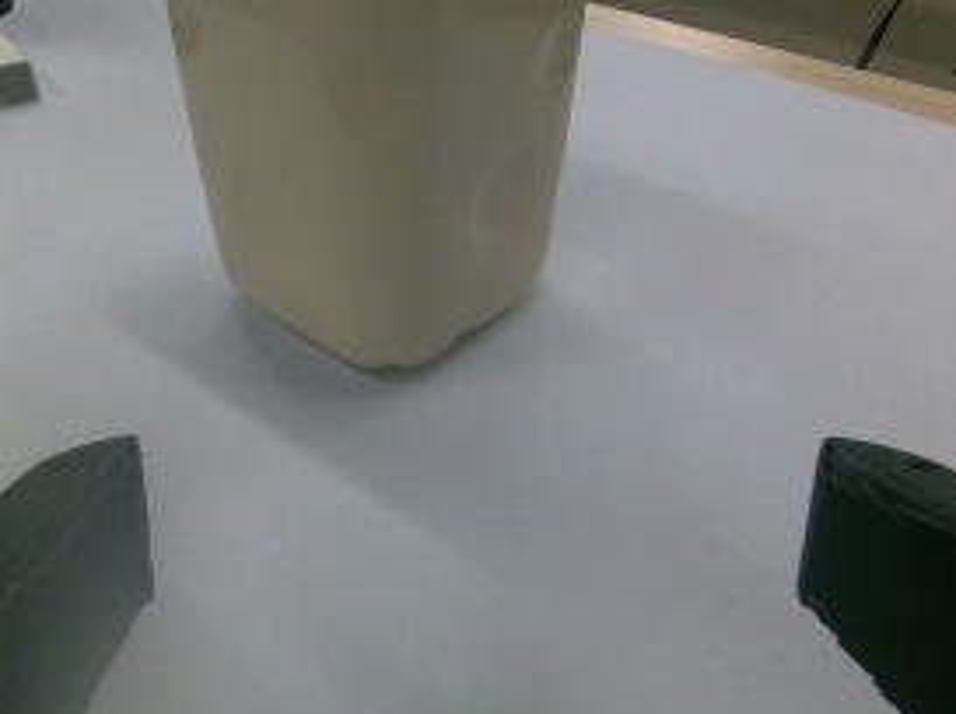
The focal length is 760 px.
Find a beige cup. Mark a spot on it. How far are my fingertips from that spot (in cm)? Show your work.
Where the fingertips would meet: pixel (464, 463), depth ≈ 11.2 cm
Beige cup: pixel (383, 106), depth ≈ 15.4 cm
Forward = object depth - fingertip depth = 15.4 - 11.2 = 4.2 cm
Right of the fingertips ≈ -1.3 cm
Down from the fingertips ≈ -7.0 cm
Total distance = sqrt(forward^2 + right^2 + down^2) = sqrt(4.2^2 + (-1.3)^2 + (-7.0)^2) = 8.3 cm
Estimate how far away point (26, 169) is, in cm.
30.1
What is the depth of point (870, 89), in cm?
40.9
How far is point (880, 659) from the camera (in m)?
0.082
